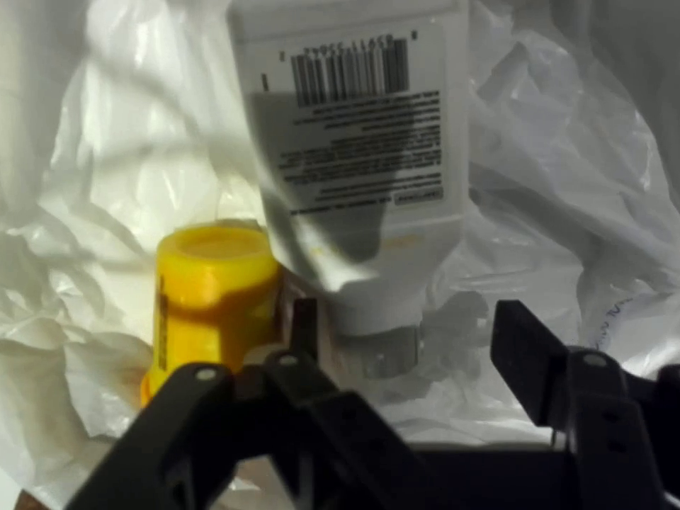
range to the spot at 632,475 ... 3.2 inches
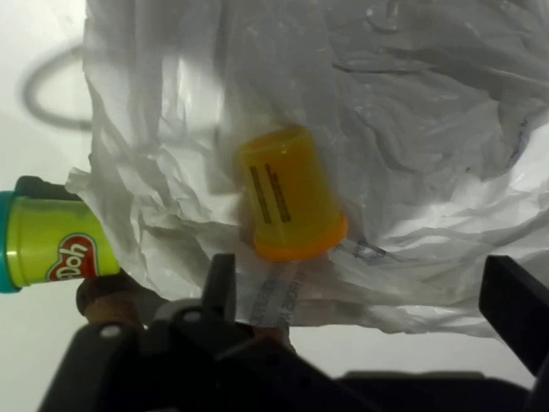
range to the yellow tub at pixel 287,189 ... 8.5 inches
